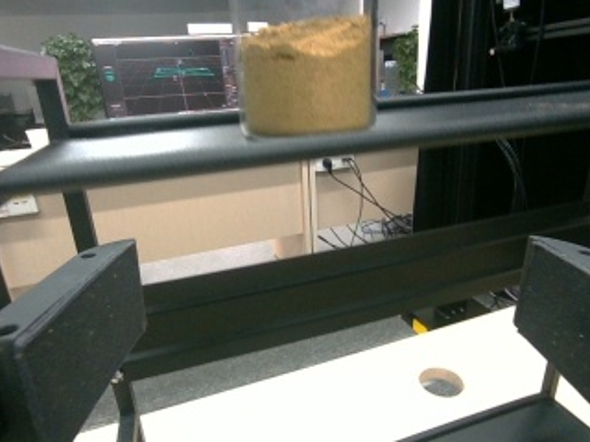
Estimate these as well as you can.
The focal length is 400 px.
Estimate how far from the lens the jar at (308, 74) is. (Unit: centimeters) 14.5
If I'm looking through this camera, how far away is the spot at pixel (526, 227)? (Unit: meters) 0.284
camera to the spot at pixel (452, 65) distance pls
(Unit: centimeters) 126.8
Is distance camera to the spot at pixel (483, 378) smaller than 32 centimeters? No.
